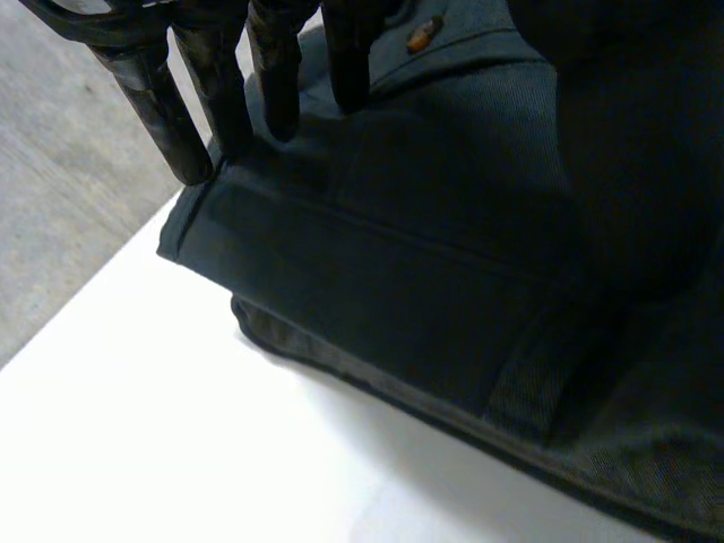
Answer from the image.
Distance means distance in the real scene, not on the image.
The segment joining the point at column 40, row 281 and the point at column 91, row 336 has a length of 8 inches.
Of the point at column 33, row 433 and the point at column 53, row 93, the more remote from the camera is the point at column 53, row 93.
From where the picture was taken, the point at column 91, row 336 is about 15 inches away.
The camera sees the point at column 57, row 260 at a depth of 21 inches.
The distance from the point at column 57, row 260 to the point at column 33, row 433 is 11 inches.
